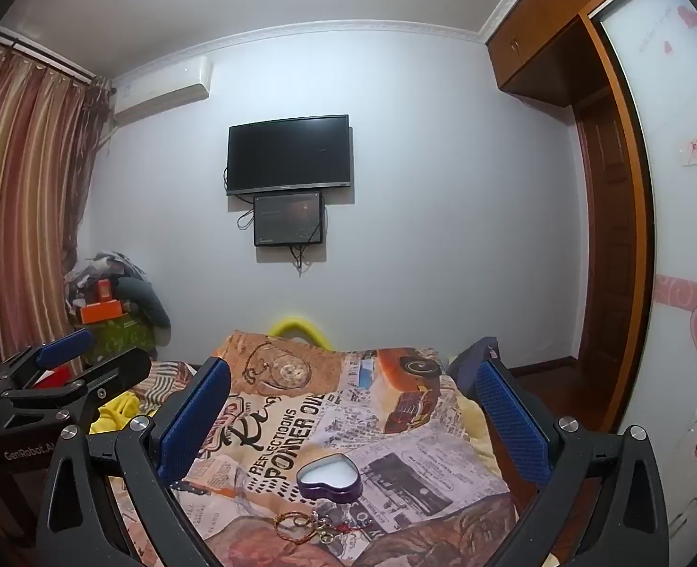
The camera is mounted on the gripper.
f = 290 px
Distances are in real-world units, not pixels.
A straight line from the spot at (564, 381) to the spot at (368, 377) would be 65 inches long.
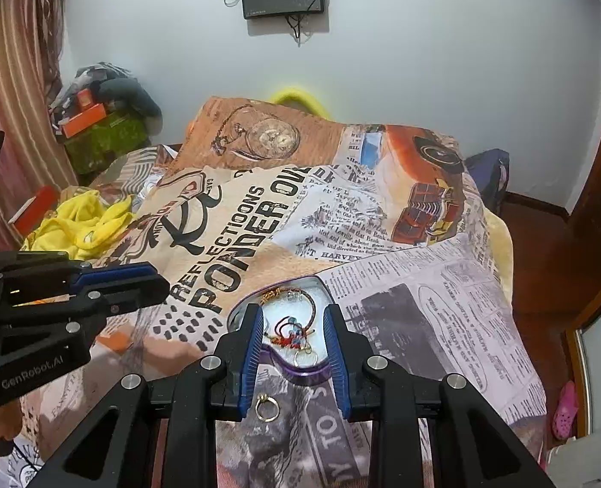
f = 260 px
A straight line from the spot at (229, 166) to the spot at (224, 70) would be 42 inches long.
